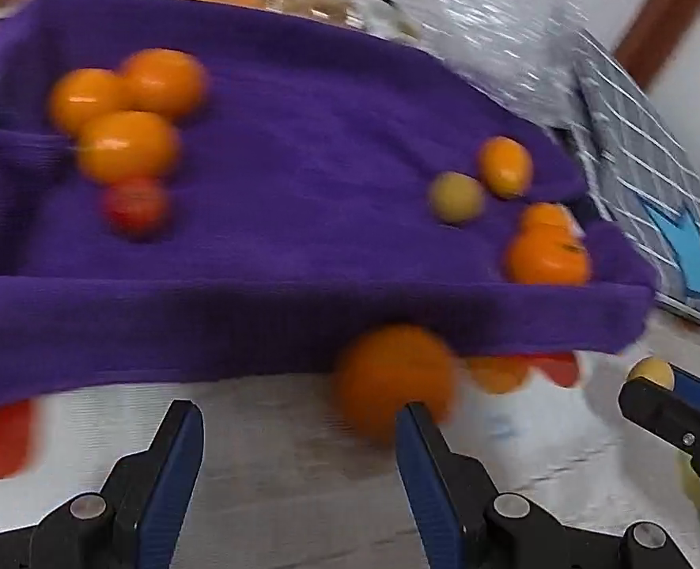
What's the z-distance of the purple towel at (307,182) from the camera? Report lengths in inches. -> 8.7
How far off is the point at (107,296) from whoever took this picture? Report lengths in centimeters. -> 11.4
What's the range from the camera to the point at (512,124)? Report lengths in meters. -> 0.318
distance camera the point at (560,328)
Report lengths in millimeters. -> 216
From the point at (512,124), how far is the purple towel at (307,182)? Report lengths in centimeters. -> 17.8
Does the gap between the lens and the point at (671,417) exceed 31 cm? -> No
